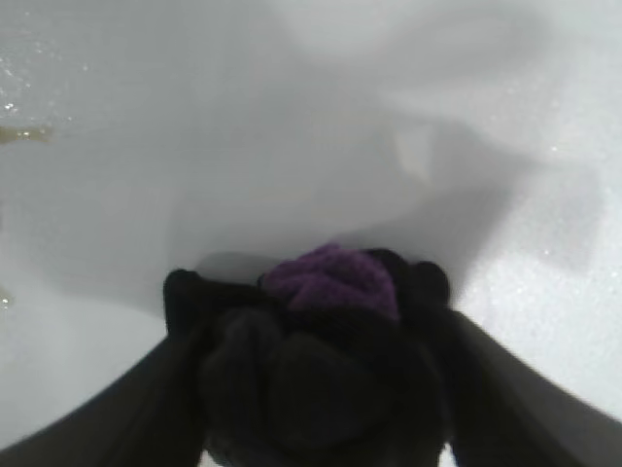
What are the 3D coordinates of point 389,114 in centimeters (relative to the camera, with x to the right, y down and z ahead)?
(1.7, -2.5, 11.5)

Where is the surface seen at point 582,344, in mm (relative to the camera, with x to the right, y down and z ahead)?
(69, 32, 130)

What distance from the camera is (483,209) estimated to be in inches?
4.71

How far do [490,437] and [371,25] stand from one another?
0.085m

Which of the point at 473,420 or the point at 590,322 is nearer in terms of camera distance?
the point at 473,420

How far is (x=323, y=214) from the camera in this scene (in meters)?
0.125

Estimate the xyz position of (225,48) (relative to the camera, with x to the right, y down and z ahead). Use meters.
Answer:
(-0.020, -0.039, 0.113)

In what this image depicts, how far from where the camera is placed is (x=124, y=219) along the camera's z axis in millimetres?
132

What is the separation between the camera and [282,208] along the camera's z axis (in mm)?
125

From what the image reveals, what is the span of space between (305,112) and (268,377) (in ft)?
0.195

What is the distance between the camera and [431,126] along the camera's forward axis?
0.115 m

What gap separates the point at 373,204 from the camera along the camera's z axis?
122mm

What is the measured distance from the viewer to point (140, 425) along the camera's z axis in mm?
76

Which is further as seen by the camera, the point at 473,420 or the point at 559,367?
the point at 559,367

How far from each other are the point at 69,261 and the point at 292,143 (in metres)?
0.072

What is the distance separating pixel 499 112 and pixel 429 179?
21mm

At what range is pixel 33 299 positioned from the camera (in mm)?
144

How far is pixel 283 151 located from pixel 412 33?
39mm

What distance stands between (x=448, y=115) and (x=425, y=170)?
14 millimetres

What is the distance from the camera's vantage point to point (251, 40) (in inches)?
4.42
